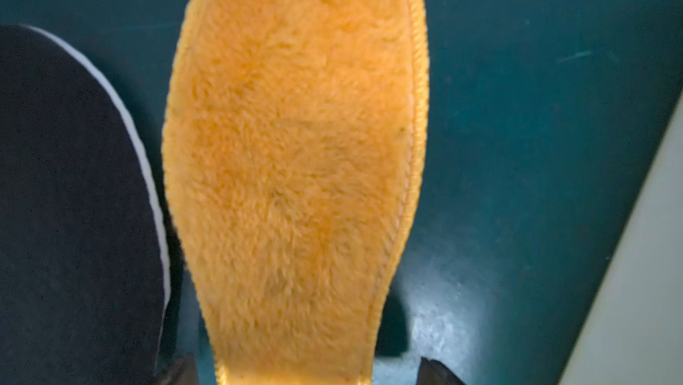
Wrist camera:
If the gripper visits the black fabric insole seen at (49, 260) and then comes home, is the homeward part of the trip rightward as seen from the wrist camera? Yes
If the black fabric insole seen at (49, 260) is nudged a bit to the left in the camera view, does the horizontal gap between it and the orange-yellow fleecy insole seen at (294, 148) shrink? No
